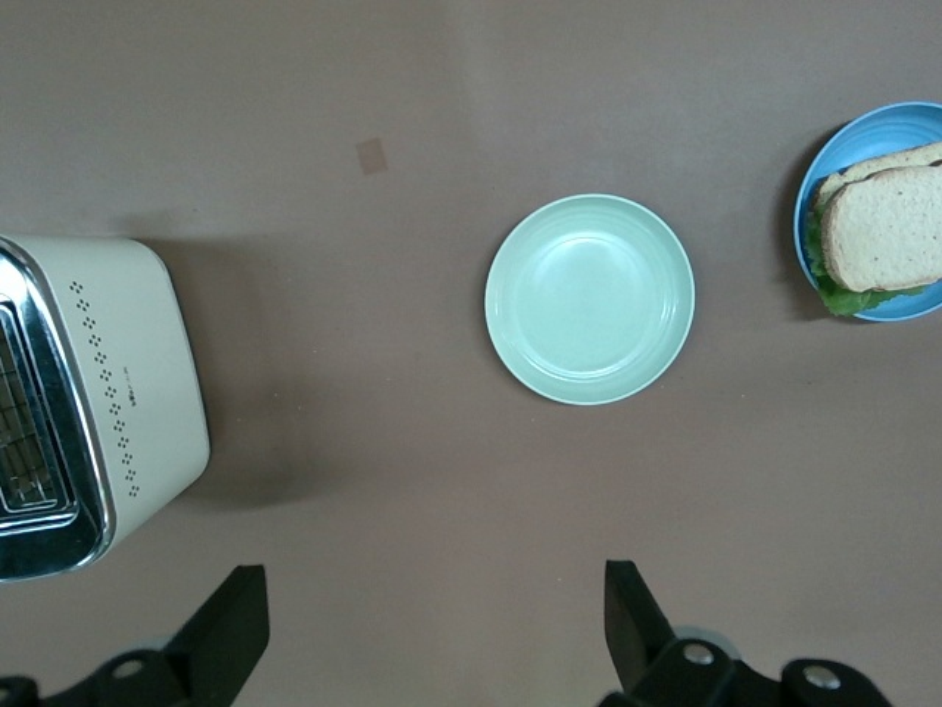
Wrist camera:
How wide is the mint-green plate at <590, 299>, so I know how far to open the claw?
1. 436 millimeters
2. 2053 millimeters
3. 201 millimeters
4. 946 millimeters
3
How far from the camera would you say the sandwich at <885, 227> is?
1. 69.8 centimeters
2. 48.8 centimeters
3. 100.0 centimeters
2
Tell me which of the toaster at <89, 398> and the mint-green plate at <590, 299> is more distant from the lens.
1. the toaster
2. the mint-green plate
2
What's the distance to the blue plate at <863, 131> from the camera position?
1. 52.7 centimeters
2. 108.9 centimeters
1
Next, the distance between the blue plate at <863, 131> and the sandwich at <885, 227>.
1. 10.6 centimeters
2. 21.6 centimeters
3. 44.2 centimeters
1
